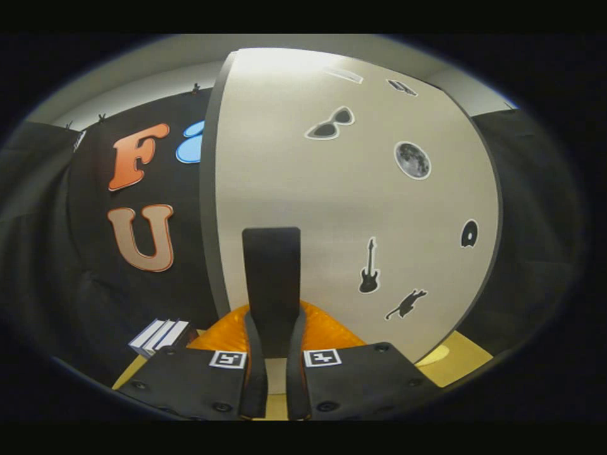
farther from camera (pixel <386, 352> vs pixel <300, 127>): pixel <300, 127>
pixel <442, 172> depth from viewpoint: 17.1cm
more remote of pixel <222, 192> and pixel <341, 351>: pixel <222, 192>
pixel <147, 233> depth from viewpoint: 54.5cm
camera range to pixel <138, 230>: 54.1cm
